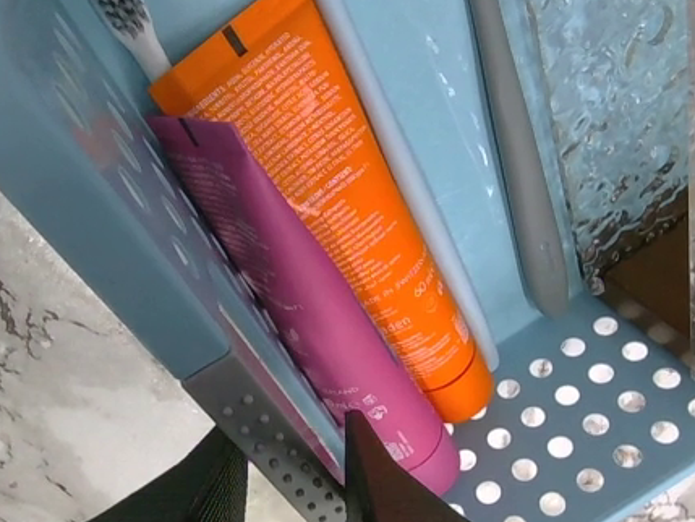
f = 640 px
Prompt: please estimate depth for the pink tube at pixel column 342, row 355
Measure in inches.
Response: 6.8 inches

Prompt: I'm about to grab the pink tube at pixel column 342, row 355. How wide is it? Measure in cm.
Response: 2.1 centimeters

